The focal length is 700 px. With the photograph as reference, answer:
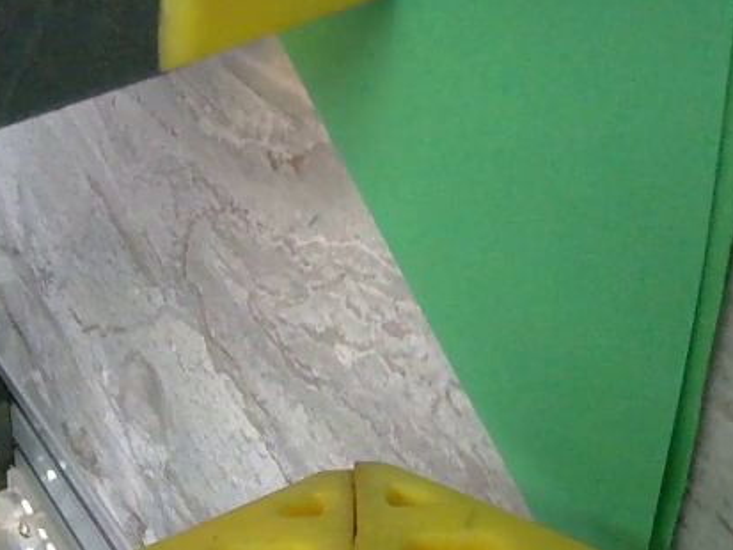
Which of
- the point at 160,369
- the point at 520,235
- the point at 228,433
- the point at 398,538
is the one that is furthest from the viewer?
the point at 160,369

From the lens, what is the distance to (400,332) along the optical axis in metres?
0.125

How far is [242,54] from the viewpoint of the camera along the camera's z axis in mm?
140

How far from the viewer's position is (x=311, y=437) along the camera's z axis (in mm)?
154

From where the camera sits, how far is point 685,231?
0.083m

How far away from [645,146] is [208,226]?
0.107 metres

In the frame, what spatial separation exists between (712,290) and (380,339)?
6.1cm

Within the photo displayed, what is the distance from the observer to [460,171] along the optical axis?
106 millimetres

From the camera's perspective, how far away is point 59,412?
0.938ft

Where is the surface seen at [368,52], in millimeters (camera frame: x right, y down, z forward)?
(0, -37, 114)

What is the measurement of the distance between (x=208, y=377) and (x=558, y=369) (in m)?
0.107

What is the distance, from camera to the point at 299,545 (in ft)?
0.237

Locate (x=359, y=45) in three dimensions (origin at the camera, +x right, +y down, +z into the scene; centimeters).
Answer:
(-0.1, -3.9, 11.5)

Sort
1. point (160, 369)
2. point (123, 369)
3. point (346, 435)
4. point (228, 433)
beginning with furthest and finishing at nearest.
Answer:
point (123, 369), point (160, 369), point (228, 433), point (346, 435)

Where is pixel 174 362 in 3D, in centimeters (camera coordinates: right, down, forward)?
(-5.4, 2.5, 19.5)

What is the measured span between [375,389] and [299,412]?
28 millimetres

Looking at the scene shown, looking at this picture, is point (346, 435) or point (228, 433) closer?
point (346, 435)

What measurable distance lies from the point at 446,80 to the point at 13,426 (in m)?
0.332

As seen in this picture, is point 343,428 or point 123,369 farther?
point 123,369

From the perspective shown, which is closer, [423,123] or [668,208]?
[668,208]

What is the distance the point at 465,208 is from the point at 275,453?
87mm

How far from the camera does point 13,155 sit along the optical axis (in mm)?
257

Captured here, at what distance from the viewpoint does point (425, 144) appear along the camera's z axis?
110 mm
